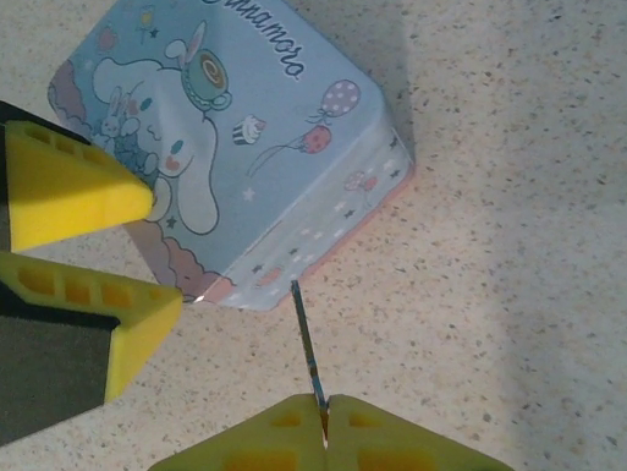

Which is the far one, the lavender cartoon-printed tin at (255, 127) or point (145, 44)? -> point (145, 44)
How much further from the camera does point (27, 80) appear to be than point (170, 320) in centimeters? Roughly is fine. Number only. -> 25
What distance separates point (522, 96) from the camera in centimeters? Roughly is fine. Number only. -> 24
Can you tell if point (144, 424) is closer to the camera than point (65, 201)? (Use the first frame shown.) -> No
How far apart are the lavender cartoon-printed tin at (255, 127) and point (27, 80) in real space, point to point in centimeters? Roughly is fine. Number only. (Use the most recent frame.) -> 31
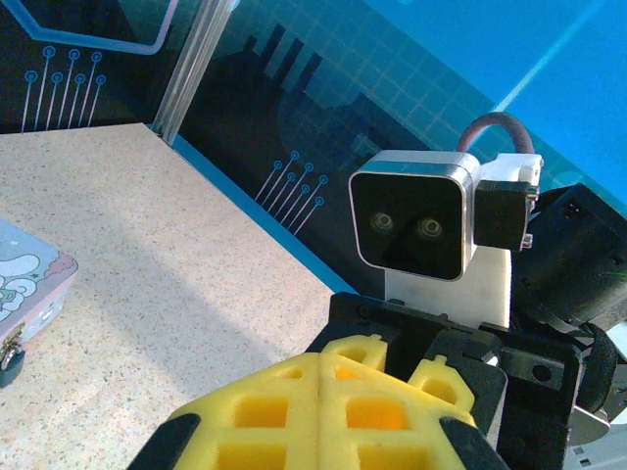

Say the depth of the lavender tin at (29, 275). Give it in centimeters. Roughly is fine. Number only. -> 34
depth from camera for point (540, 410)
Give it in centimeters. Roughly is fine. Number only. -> 13
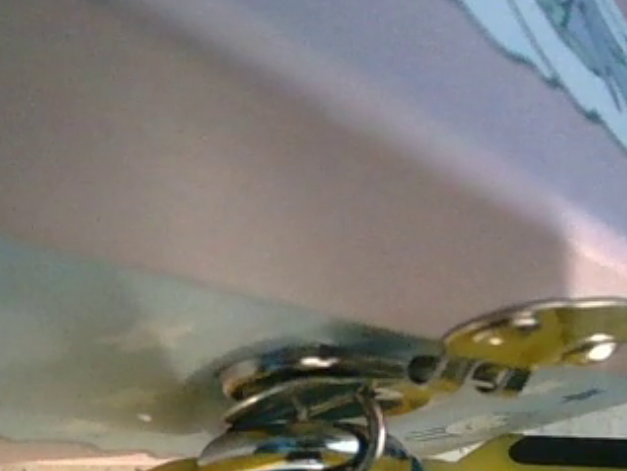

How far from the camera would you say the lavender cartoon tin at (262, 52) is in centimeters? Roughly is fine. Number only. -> 4
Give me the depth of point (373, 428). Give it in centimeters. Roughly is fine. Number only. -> 8
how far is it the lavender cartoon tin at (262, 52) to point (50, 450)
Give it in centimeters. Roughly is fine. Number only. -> 8
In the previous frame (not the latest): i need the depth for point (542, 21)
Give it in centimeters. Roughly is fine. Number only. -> 53
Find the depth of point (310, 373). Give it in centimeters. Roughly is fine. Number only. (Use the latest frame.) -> 8
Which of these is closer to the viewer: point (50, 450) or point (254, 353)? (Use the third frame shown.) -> point (254, 353)
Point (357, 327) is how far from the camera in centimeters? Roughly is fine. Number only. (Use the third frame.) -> 7
